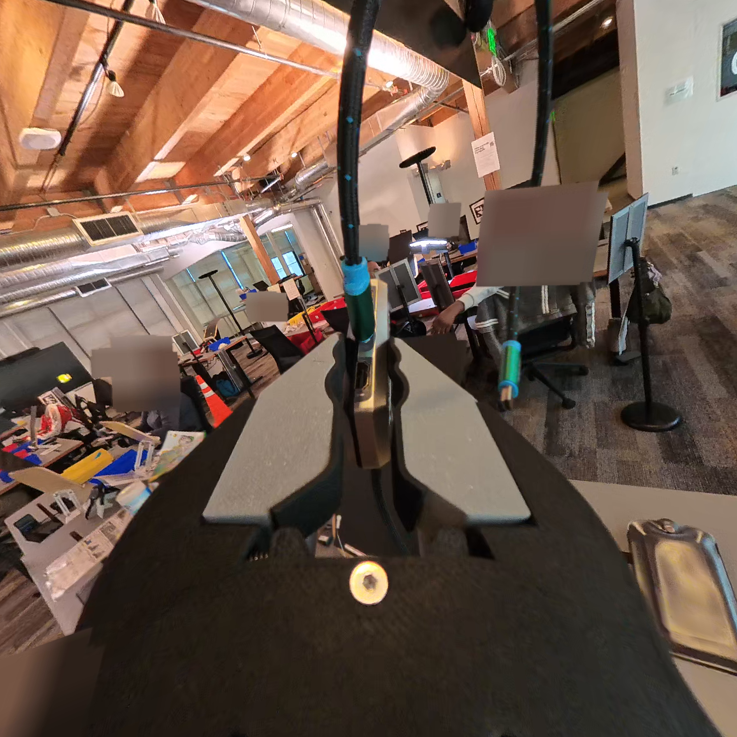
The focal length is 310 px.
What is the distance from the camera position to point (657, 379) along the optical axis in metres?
1.92

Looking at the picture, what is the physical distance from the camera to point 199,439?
1.54 meters

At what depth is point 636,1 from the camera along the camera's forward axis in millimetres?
4070

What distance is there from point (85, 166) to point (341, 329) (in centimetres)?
425.8

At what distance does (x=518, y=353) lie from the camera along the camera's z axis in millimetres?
345

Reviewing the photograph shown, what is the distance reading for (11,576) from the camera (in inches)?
111.37

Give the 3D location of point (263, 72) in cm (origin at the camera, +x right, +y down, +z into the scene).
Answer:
(-120.8, -343.0, 363.2)

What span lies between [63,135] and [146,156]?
701 millimetres

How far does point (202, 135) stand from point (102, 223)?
182.9 centimetres

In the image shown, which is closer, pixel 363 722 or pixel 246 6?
pixel 363 722

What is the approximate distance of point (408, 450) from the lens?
0.08 metres

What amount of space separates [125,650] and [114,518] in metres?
1.85

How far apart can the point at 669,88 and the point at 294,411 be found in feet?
23.26

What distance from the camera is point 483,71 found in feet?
14.34

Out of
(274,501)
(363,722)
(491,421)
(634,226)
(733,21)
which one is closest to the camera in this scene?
(363,722)

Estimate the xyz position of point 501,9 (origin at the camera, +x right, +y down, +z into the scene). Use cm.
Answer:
(179.7, -482.4, 421.2)

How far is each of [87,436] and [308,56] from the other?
17.568ft

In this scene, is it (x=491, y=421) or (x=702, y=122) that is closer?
(x=491, y=421)

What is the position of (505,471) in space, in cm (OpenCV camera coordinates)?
(3.2, 2.4, 7.3)

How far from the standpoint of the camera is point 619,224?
4.252 feet

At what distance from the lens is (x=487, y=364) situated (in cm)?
277.5

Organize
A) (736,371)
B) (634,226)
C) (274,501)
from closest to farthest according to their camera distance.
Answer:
(274,501), (634,226), (736,371)
